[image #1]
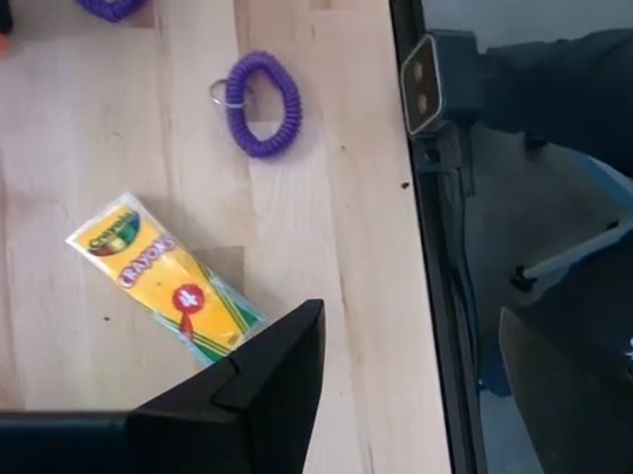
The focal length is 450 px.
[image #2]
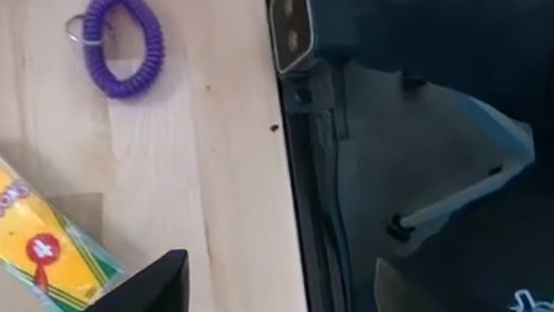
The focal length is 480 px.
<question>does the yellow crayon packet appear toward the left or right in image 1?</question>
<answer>left</answer>
